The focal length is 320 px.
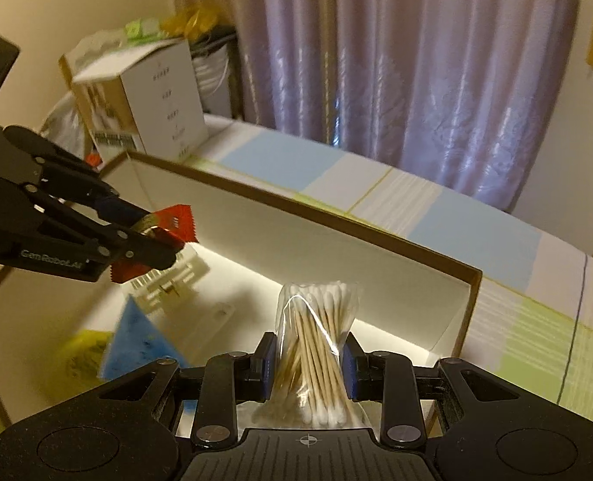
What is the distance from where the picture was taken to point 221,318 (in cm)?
29.1

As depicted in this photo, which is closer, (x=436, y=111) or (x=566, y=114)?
(x=566, y=114)

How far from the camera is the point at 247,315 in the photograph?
0.292m

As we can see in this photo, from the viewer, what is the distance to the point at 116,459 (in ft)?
0.138

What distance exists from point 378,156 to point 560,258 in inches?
46.45

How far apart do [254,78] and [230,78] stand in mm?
119

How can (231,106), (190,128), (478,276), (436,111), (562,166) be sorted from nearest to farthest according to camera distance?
(478,276) < (190,128) < (562,166) < (436,111) < (231,106)

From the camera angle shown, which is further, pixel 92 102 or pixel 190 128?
pixel 190 128

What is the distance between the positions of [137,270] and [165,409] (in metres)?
0.149

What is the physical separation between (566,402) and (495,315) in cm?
11.9

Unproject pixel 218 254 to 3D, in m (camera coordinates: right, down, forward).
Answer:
(-0.083, 0.015, 0.340)

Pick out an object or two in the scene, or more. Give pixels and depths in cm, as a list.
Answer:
- packet (170, 231): 20.8 cm
- checked table (505, 239): 32.9 cm
- blue triangular pouch (135, 344): 14.9 cm
- white plastic rack (170, 278): 30.6 cm
- box (309, 218): 21.6 cm
- white carton (152, 96): 37.3 cm

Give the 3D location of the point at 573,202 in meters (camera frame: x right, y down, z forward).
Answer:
(0.901, -0.146, 0.775)

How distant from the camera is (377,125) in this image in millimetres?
1313

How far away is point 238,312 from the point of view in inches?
11.59

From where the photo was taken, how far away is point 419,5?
87.7 centimetres

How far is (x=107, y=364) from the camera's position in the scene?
0.125 metres

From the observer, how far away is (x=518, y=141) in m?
0.968
